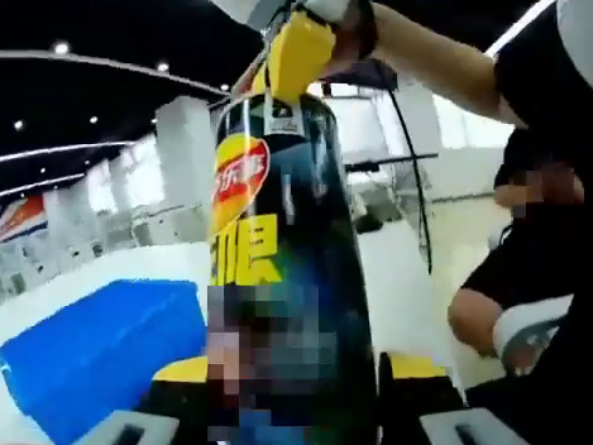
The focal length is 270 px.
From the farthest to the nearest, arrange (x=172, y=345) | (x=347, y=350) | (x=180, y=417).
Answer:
(x=172, y=345) > (x=347, y=350) > (x=180, y=417)

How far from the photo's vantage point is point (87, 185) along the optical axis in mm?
5160

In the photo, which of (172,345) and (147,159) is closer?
(172,345)

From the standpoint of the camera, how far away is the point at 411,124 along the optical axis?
4.152 meters

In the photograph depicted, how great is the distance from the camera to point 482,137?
374.8 centimetres

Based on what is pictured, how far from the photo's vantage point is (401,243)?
1.642 ft

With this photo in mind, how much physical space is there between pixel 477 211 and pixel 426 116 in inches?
74.63

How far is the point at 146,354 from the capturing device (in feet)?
0.641

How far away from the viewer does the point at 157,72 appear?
281.2 cm

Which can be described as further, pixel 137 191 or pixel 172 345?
pixel 137 191

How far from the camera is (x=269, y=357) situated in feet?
0.257

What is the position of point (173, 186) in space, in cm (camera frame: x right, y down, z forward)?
(-215.3, -64.1, 431.0)

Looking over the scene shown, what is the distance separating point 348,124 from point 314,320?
0.933m

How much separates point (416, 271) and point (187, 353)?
13.02 inches

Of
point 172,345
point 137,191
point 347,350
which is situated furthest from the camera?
point 137,191

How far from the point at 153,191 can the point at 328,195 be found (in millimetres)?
5686

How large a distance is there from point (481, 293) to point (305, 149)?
733 millimetres

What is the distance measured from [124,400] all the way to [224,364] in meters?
0.182

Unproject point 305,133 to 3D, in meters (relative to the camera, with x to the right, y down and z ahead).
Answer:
(0.004, -0.039, 0.112)

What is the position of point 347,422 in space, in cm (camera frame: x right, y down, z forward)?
(1.6, 6.6, 6.9)

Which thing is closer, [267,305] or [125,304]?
[267,305]

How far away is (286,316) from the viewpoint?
3.30 inches

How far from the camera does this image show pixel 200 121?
423.4 cm
